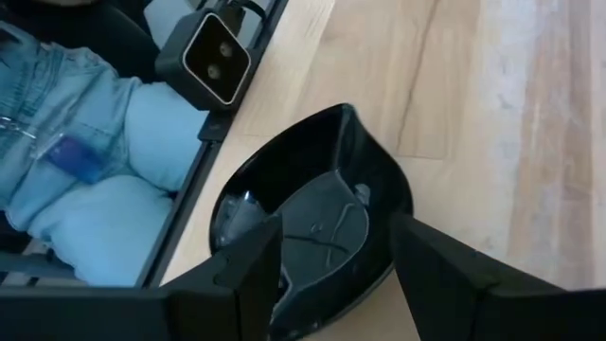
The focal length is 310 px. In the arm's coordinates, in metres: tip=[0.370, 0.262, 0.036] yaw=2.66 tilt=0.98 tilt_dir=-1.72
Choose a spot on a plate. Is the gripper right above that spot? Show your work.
Plate: at (312, 213)
Going straight down, the gripper lands at: (354, 243)
Offset right in the image ≈ -0.020 m
Offset up in the image ≈ 0.018 m
Image right, in the arm's axes = (cos(yaw), sin(yaw)) = (cos(2.66), sin(2.66)) = (-0.886, 0.463)
Image up, in the arm's axes = (-sin(yaw), cos(yaw)) = (-0.463, -0.886)
Move = offset right * image right + offset up * image up = -0.020 * (-0.886, 0.463) + 0.018 * (-0.463, -0.886) = (0.009, -0.025) m
Goal = tip + move = (0.370, 0.262) + (0.009, -0.025) = (0.379, 0.237) m
Length of the move = sqrt(0.009^2 + (-0.025)^2) = 0.027 m
Lined up (within 0.02 m)? 0.027 >= 0.02, so no
